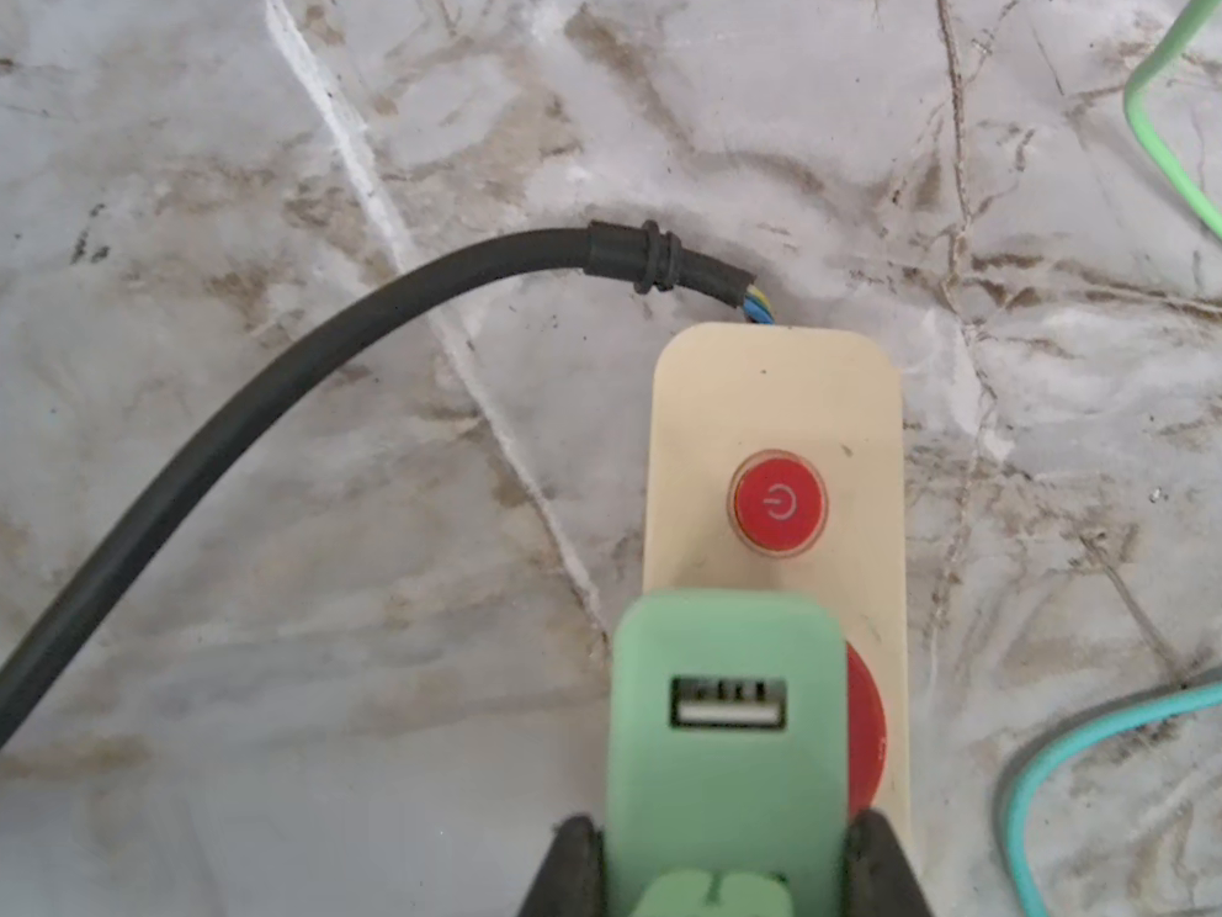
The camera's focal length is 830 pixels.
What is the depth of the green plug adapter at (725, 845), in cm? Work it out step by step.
Actual size ≈ 2.5 cm
Endpoints: (603, 842), (841, 848)
Size in the image = √((841 - 603)² + (848 - 842)²) = 238 px
Distance from the camera = focal length · actual size / size in the image = 830 · 2.5 / 238 = 8.7 cm
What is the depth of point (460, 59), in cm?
18.3
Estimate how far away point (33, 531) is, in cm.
15.5
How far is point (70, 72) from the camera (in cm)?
17.4
